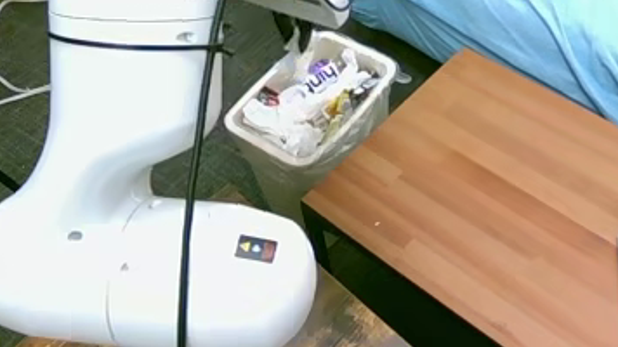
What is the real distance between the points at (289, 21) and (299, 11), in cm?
6.2
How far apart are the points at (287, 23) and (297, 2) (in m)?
0.075
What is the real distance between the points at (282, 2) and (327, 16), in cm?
8.2
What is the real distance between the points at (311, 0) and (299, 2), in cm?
2.4
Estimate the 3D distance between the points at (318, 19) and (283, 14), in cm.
7.5
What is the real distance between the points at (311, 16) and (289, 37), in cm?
9.5
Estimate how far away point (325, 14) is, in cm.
105.8
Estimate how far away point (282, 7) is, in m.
1.093
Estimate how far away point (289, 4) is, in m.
1.079
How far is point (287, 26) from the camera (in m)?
1.135
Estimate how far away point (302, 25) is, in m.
1.113
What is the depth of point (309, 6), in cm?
106.0
